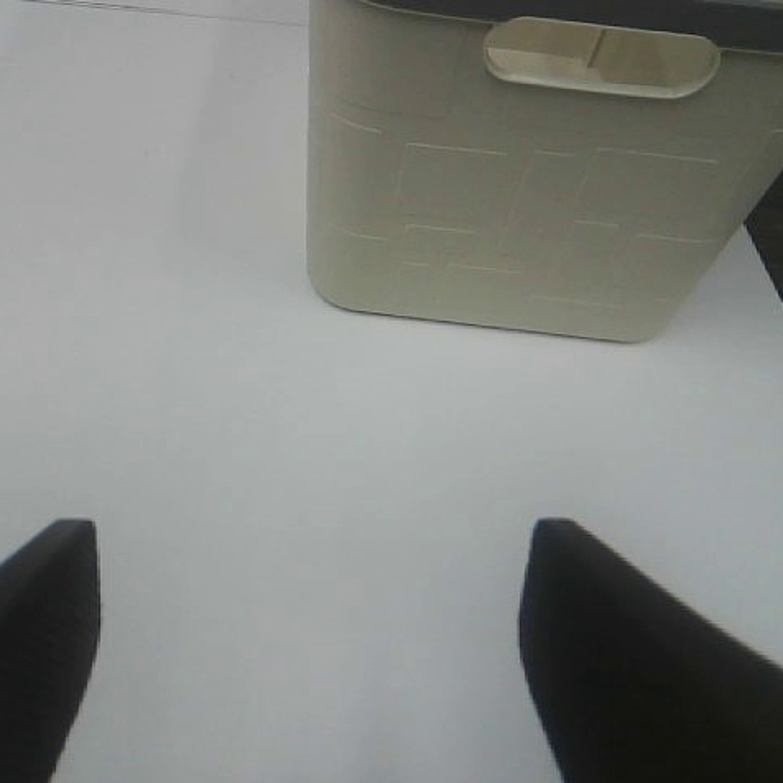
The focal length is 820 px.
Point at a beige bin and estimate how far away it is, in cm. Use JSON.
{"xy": [532, 183], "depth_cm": 37.6}
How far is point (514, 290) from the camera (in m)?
0.441
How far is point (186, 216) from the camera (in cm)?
51.8
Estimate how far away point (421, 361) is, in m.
0.459
